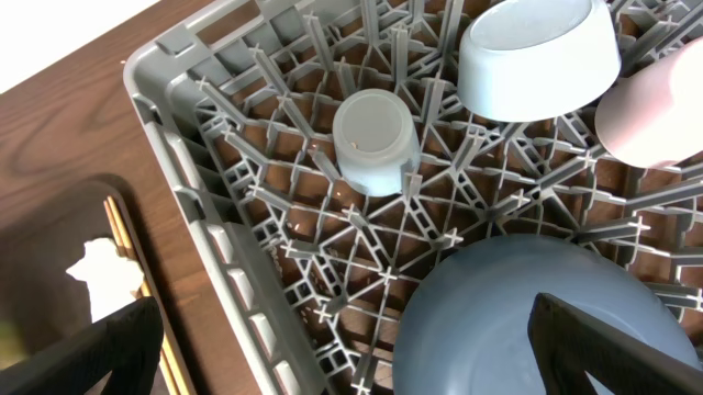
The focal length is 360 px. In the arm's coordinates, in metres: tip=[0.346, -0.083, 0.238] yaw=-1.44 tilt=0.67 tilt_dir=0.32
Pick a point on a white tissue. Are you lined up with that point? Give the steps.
White tissue: at (111, 273)
Where the gripper would land if lowered straight down: (387, 293)
Gap right in the picture: about -0.276 m
Gap up in the picture: about 0.015 m
Picture right, in the arm's axes = (cos(yaw), sin(yaw)) = (cos(-1.44), sin(-1.44)) = (0.130, -0.991)
Picture up, in the arm's axes = (-sin(yaw), cos(yaw)) = (0.991, 0.130)
Move = gap right * picture right + gap up * picture up = -0.276 * (0.130, -0.991) + 0.015 * (0.991, 0.130) = (-0.021, 0.275) m
Target = tip + move = (0.346, -0.083) + (-0.021, 0.275) = (0.325, 0.192) m
Length of the move = sqrt((-0.021)^2 + 0.275^2) = 0.276 m
Lined up (within 0.02 m)? 0.276 >= 0.02, so no
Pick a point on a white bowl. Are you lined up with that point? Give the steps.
White bowl: at (538, 49)
Where the gripper would land if lowered straight down: (387, 293)
Gap right in the picture: about 0.108 m
Gap up in the picture: about 0.159 m
Picture right, in the arm's axes = (cos(yaw), sin(yaw)) = (cos(-1.44), sin(-1.44)) = (0.130, -0.991)
Picture up, in the arm's axes = (-sin(yaw), cos(yaw)) = (0.991, 0.130)
Move = gap right * picture right + gap up * picture up = 0.108 * (0.130, -0.991) + 0.159 * (0.991, 0.130) = (0.172, -0.086) m
Target = tip + move = (0.346, -0.083) + (0.172, -0.086) = (0.518, -0.169) m
Length of the move = sqrt(0.172^2 + (-0.086)^2) = 0.192 m
Lined up (within 0.02 m)? 0.192 >= 0.02, so no
